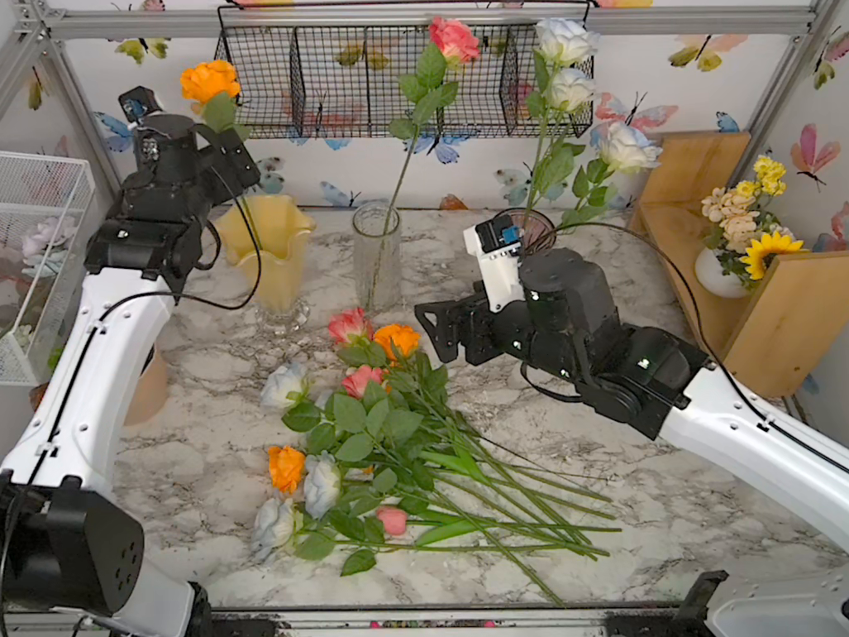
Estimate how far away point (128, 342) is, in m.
0.49
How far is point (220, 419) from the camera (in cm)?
95.7
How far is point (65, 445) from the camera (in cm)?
43.5
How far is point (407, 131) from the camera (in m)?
0.88
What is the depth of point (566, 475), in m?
0.89
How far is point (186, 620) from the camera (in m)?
0.64
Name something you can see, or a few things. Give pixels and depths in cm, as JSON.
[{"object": "orange rose", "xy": [287, 464], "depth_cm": 86.0}, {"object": "pink rose lower small", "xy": [395, 521], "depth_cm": 83.3}, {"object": "sunflower bouquet in white vase", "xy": [734, 221], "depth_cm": 88.5}, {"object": "white rose", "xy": [271, 526], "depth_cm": 79.6}, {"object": "wooden corner shelf", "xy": [745, 337], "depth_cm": 85.9}, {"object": "pink rose pile top", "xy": [348, 323], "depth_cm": 98.3}]
